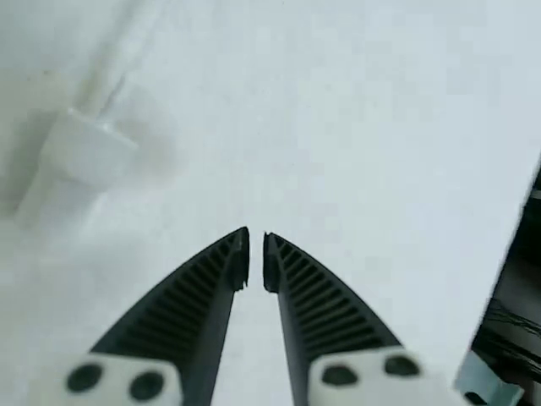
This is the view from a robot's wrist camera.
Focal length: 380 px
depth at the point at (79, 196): 0.131 m.
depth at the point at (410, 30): 0.228 m.
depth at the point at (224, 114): 0.159 m.
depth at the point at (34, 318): 0.131 m.
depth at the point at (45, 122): 0.121 m.
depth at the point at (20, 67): 0.114 m.
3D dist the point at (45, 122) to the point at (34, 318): 0.066 m.
